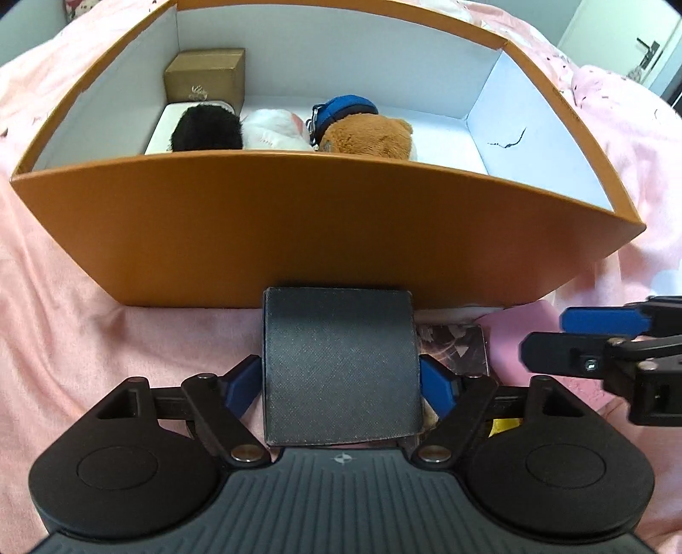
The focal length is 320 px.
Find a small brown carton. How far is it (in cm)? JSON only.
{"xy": [206, 78], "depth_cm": 18.2}
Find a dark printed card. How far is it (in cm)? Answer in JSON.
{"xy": [457, 347], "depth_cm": 17.8}
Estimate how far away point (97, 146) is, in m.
0.11
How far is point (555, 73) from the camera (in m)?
0.55
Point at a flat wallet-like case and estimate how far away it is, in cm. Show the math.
Pixel: (338, 363)
Endpoints: (263, 367), (419, 364)
Size in the image = sqrt((419 - 263)^2 + (367 - 364)^2) = 156 px
Real size: about 6.5 cm
Distance = focal length * real size / size in the image = 320 * 6.5 / 156 = 13.3 cm
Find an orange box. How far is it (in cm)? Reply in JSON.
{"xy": [297, 230], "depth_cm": 10.3}
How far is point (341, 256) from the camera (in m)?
0.12
